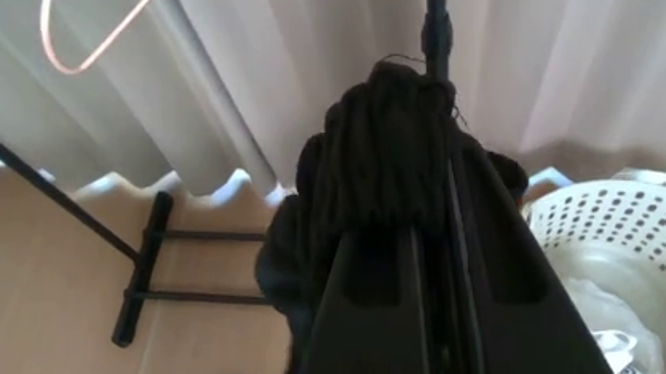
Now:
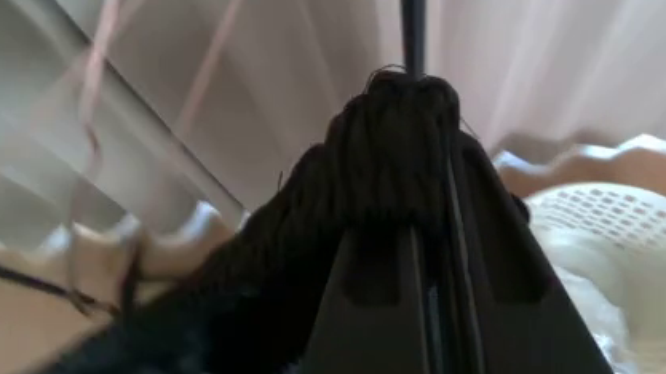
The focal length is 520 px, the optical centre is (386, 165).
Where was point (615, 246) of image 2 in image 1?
[658, 267]
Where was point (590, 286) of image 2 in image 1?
[621, 306]
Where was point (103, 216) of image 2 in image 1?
[145, 175]
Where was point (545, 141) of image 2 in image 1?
[595, 151]
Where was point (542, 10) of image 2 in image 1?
out of view
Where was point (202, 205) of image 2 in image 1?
[239, 178]
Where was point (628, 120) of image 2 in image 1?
out of view
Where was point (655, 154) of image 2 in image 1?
out of view
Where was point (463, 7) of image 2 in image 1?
out of view
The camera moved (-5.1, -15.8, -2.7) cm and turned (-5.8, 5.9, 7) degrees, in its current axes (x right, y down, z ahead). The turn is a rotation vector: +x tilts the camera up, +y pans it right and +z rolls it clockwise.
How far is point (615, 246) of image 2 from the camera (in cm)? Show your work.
Match in image 1: (658, 267)
Lens distortion: small
With the camera's turn undone = (658, 267) rotated by (5.8, -5.9, -7) degrees = (597, 181)
Shift in y = 181 − 246 = -65 px
Pixels from centre = 181 − 165 = 16 px
Depth = (focal length × move down − pixels from centre × move ahead) / shift = (520 × (-15.8) − 16 × (-2.7)) / (-65) = (-8216 − (-43.2)) / (-65) = -8172.8 / (-65) = 125.7 cm
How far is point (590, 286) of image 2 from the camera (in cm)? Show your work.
Match in image 1: (621, 306)
Lens distortion: small
With the camera's turn undone = (621, 306) rotated by (5.8, -5.9, -7) degrees = (567, 222)
Shift in y = 222 − 286 = -64 px
Pixels from centre = 222 − 165 = 57 px
Depth = (focal length × move down − pixels from centre × move ahead) / shift = (520 × (-15.8) − 57 × (-2.7)) / (-64) = (-8216 − (-153.9)) / (-64) = -8062.1 / (-64) = 126.0 cm
